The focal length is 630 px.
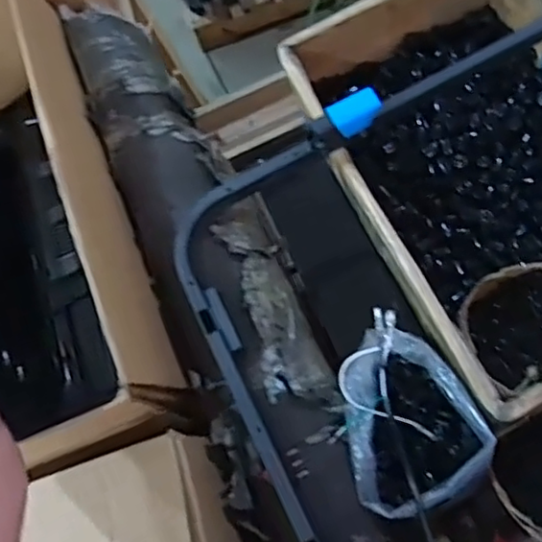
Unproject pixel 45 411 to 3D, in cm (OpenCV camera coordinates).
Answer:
(-26.6, 16.5, 87.8)

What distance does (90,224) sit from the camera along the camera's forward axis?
67.7cm

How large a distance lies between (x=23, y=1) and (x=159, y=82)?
0.168 metres

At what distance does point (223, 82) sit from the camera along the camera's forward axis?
181.8 centimetres

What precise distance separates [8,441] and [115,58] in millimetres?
487

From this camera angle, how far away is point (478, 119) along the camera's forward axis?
80.6 cm

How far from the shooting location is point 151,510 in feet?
2.006

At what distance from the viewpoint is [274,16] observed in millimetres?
1732

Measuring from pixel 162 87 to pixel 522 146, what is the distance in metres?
0.474

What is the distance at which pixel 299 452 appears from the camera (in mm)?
628

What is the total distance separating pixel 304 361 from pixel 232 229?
16.4cm

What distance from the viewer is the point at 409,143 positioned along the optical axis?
813 mm

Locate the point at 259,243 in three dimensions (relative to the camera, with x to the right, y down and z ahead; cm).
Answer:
(-1.0, -3.4, 73.0)

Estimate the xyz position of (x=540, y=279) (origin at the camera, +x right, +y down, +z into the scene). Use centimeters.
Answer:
(33.5, 1.2, 74.8)

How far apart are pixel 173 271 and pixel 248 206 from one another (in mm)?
128

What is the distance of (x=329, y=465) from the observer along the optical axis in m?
0.639

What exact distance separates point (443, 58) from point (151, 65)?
40.3 centimetres

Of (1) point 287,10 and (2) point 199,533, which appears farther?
(1) point 287,10

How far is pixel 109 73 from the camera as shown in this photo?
793 millimetres
